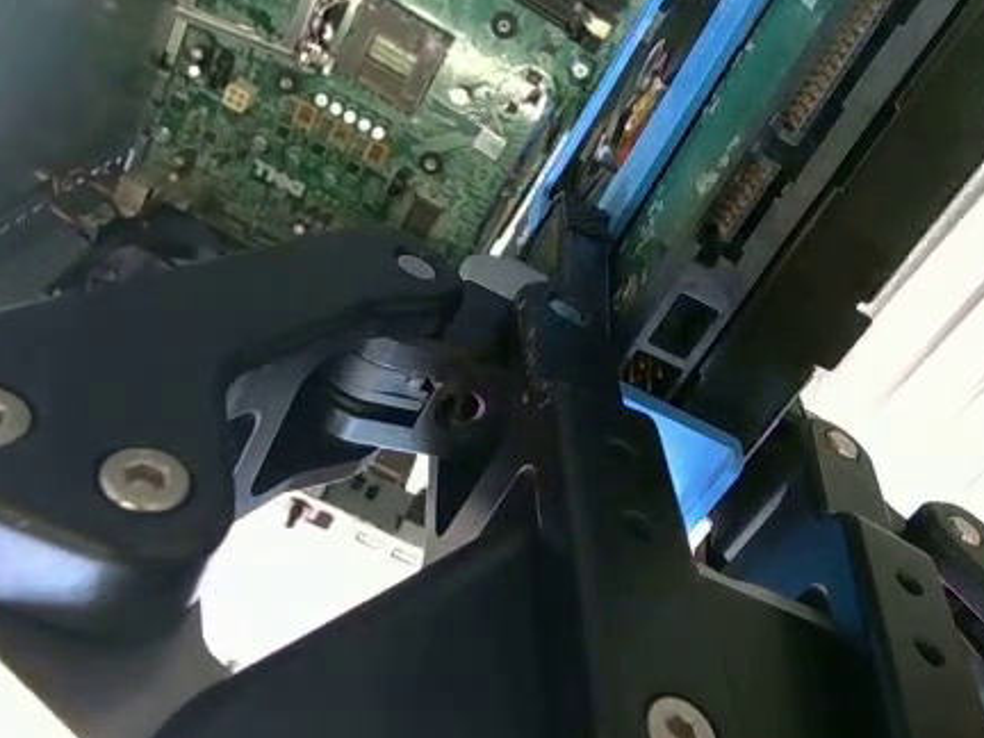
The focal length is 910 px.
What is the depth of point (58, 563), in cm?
6.3
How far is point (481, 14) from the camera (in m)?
0.396
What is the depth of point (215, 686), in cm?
6.2
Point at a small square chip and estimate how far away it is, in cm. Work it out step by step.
Pixel: (395, 51)
Edges: (352, 28), (434, 76)
Span in pixels = sqrt((434 - 352)**2 + (76 - 28)**2) = 95 px
Actual span ~ 4.1 cm
Depth = focal length * actual span / span in pixels = 910 * 4.1 / 95 = 39.3 cm
